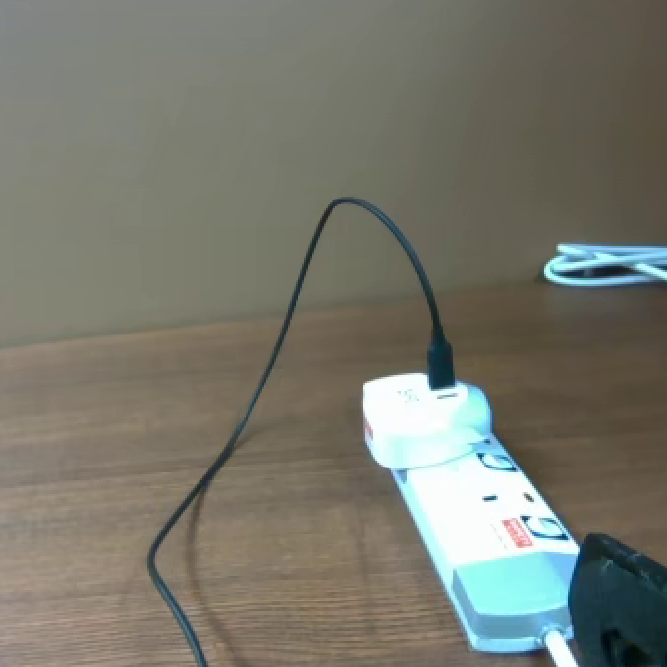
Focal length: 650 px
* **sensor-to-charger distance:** 35.3 cm
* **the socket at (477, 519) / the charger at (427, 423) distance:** 5.6 cm
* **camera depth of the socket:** 32.1 cm
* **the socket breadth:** 6.7 cm
